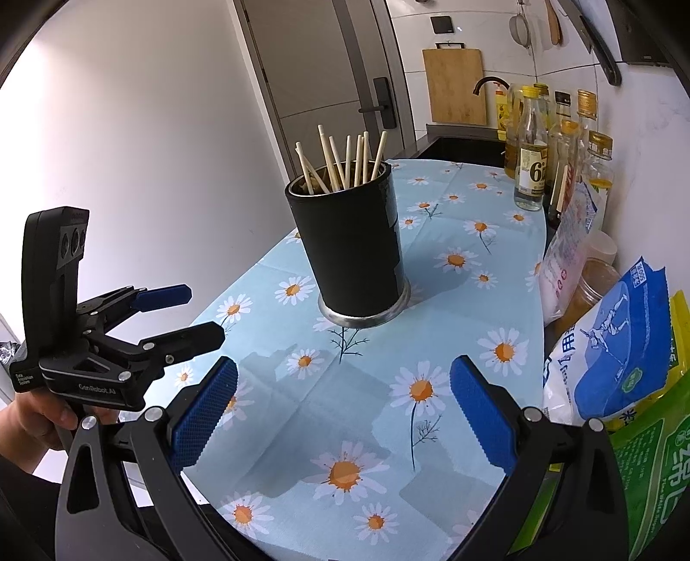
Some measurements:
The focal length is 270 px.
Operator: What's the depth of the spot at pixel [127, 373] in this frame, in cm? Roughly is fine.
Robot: 9cm
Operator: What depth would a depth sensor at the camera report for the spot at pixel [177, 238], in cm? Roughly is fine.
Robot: 123cm
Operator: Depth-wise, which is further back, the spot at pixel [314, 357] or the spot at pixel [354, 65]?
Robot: The spot at pixel [354, 65]
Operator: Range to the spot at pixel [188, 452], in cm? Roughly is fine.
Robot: 6cm
